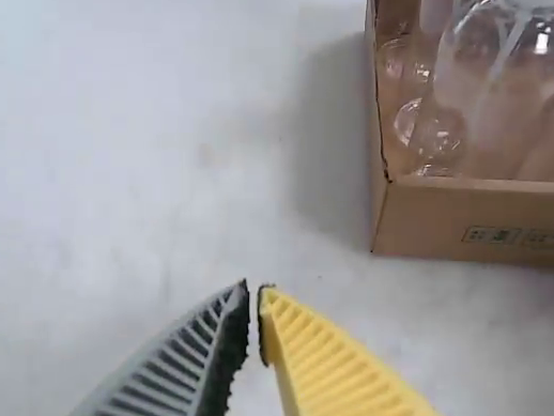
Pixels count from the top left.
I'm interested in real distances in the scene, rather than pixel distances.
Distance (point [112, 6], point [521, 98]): 271 mm.
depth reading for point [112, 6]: 325 mm.
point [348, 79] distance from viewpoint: 272 mm.
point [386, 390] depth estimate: 92 mm.
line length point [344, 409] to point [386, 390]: 9 mm.
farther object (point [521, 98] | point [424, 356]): Point [424, 356].
